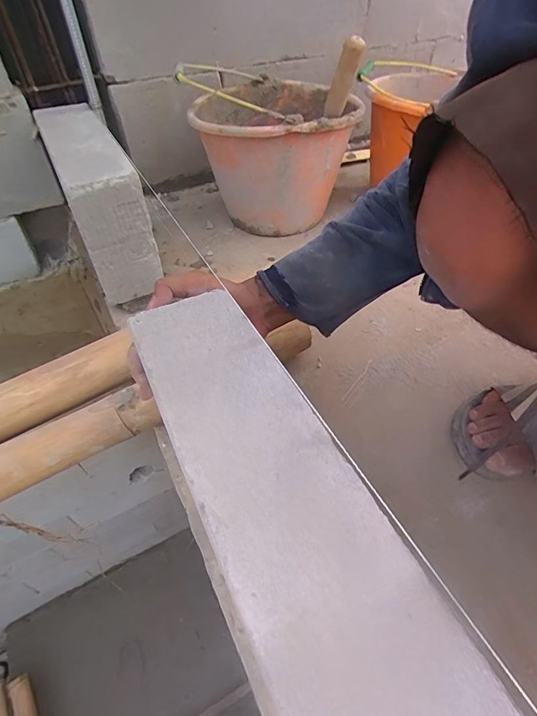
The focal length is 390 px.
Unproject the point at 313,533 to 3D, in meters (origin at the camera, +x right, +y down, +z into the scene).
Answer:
(0.027, 0.103, 0.229)

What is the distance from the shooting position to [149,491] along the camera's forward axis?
1840 millimetres

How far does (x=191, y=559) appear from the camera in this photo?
217.5cm

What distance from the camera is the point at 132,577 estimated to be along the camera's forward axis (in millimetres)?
2129

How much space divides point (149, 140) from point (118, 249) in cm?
38.4

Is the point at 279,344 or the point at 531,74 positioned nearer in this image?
the point at 531,74

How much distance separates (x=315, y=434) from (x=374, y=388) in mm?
302

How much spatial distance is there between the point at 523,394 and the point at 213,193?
0.788 metres

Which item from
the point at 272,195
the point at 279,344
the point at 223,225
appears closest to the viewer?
the point at 279,344

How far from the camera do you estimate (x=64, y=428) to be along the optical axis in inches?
17.98

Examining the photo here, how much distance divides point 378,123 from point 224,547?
0.826m

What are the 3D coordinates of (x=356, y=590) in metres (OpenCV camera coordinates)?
(0.047, 0.124, 0.209)

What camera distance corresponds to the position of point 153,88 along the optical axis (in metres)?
0.794

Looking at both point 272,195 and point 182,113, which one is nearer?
point 272,195

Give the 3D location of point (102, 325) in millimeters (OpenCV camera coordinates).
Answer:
(-457, -89, 1080)

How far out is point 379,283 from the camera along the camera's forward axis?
1.450 feet

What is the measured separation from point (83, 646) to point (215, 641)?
65.2 centimetres

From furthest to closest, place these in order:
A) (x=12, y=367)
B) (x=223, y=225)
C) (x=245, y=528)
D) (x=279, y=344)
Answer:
(x=12, y=367) > (x=223, y=225) > (x=279, y=344) > (x=245, y=528)

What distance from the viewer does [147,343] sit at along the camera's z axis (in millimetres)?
335

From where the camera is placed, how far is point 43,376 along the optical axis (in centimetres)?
49.9

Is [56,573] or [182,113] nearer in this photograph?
[182,113]

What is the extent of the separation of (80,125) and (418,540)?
815 millimetres

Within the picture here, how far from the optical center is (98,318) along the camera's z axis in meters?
1.058
